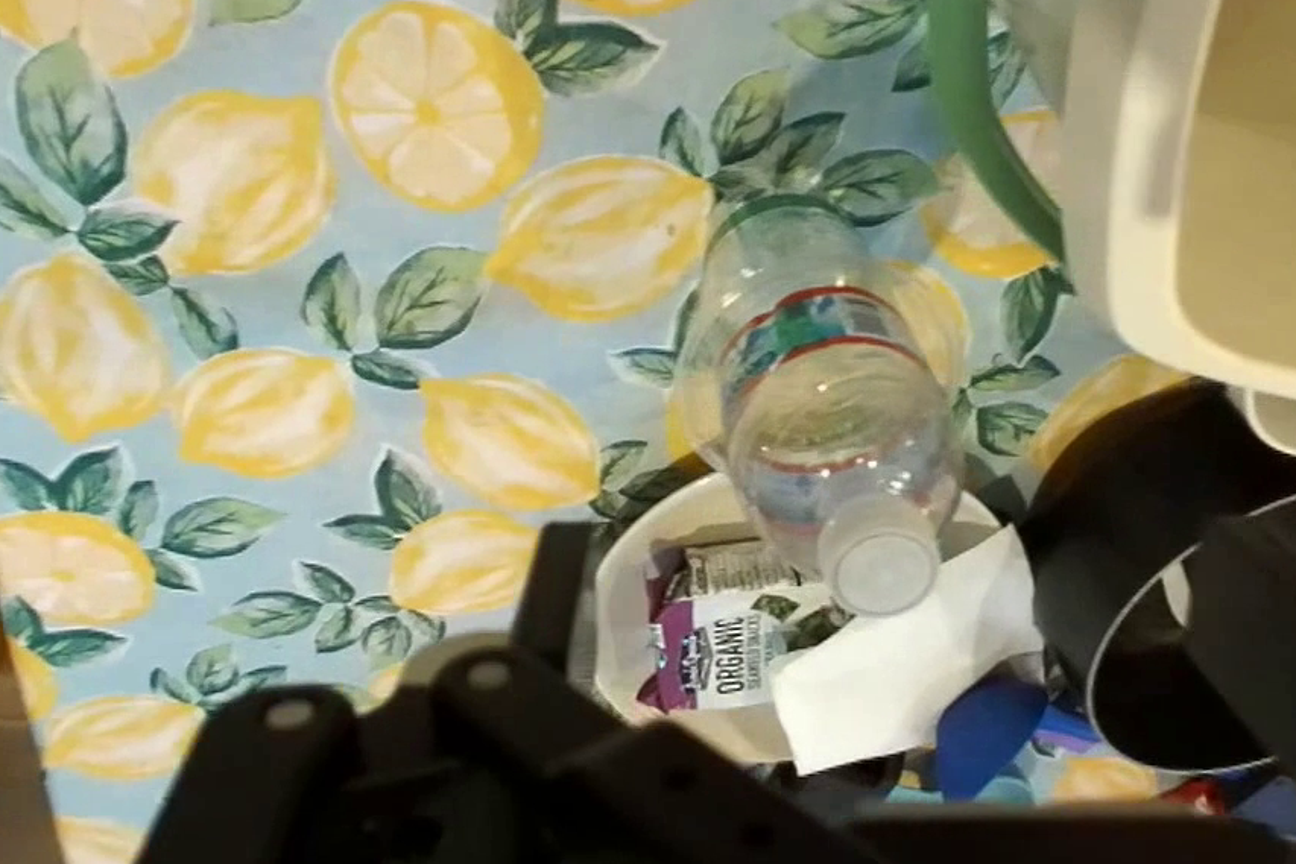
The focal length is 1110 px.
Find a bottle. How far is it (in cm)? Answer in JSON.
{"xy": [815, 412], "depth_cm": 29.6}
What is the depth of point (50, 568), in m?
0.523
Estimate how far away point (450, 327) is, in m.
0.460
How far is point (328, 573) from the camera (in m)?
0.543
